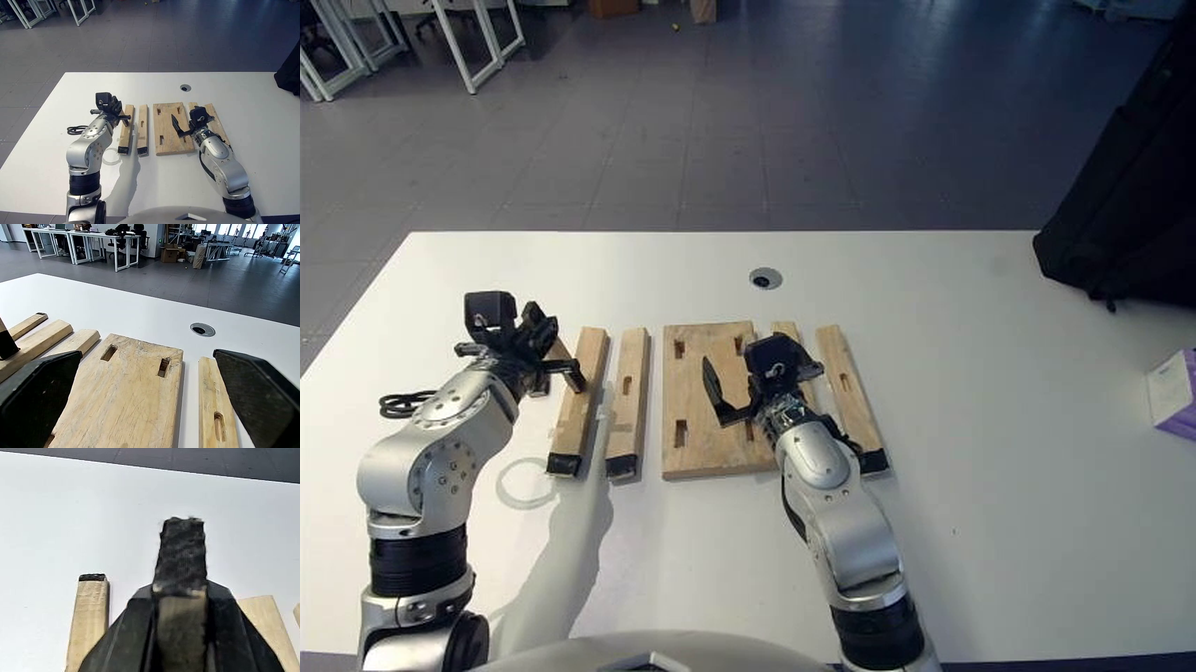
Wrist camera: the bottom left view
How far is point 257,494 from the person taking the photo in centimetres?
36.4

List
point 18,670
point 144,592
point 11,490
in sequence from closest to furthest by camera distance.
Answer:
point 144,592 < point 18,670 < point 11,490

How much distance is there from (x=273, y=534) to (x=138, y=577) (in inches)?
7.21

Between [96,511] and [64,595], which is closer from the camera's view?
[64,595]

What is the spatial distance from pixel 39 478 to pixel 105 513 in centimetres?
12.4

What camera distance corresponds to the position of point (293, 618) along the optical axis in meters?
0.204

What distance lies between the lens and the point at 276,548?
0.901ft

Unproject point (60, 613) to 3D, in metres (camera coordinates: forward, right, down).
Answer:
(0.216, -0.073, 0.046)

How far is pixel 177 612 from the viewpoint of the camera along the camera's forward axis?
61mm

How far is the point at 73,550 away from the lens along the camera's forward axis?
0.897ft

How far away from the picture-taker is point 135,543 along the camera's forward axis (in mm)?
282

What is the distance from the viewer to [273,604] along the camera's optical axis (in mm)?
190

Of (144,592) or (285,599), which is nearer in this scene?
(144,592)

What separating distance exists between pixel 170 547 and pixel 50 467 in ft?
1.260

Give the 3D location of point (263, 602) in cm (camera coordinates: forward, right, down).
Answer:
(19.2, 9.6, 3.6)

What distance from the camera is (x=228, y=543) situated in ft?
0.924

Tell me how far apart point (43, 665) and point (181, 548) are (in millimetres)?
163

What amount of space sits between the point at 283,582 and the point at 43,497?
0.309 metres

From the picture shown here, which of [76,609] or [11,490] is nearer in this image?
[76,609]

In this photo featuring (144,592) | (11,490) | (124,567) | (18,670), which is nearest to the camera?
(144,592)

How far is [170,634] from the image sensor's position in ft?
0.212

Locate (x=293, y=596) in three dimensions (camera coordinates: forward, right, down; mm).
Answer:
(222, 142, 37)

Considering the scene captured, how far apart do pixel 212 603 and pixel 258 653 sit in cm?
2.2
